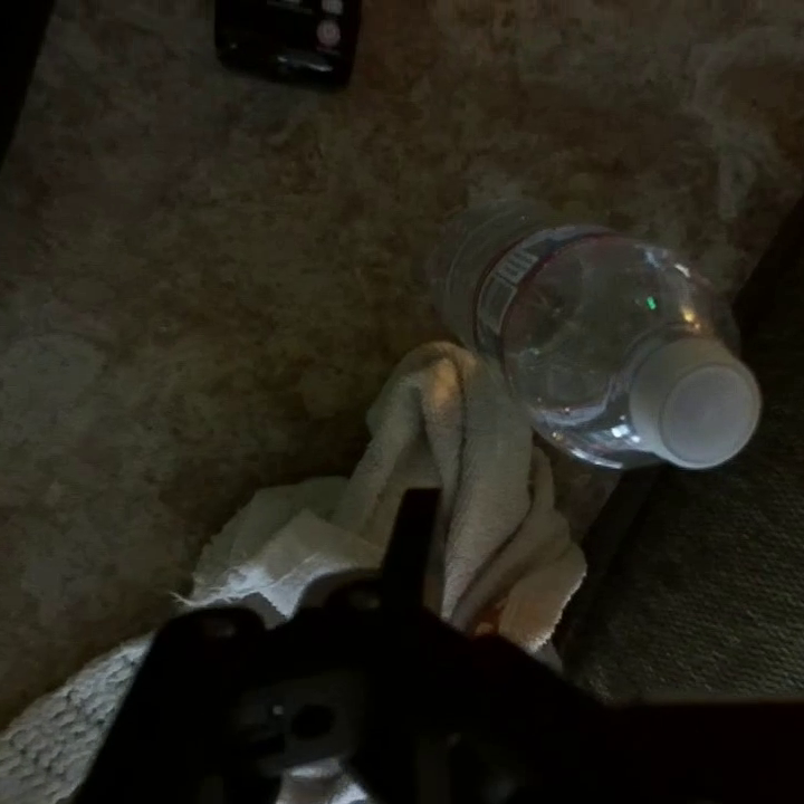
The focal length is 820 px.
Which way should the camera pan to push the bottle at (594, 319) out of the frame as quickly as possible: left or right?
left
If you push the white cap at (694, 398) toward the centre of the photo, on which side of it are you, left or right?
right
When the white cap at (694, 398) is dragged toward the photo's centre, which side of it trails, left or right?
right
